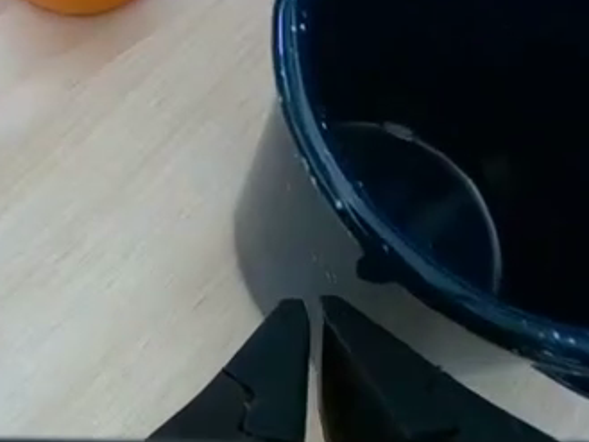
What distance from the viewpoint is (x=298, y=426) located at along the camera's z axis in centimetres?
6.4

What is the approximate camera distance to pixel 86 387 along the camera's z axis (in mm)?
153

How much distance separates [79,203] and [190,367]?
5.9 cm

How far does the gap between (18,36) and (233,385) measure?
35.5 cm

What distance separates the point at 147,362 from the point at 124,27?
282 millimetres

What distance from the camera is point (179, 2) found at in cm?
39.4

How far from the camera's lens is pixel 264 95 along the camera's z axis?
202 mm

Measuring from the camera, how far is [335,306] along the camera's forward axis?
10.0 centimetres

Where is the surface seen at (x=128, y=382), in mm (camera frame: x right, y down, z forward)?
(-46, 44, 156)

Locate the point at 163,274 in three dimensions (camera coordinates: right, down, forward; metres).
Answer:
(-0.039, 0.016, 0.169)

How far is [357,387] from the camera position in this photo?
0.075 metres

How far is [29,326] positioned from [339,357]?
0.348 feet

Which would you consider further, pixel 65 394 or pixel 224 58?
pixel 224 58

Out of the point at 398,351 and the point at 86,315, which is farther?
the point at 86,315

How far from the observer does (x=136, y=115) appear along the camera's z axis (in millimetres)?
186

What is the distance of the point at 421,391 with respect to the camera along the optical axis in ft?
0.229

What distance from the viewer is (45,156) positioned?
17.2 centimetres

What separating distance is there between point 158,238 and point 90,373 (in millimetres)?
43

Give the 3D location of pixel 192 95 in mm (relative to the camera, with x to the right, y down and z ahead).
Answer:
(-35, -42, 194)

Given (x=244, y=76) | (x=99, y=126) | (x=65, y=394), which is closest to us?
(x=65, y=394)

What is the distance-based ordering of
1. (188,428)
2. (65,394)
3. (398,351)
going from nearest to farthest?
1. (188,428)
2. (398,351)
3. (65,394)

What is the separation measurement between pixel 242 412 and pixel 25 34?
0.361 metres
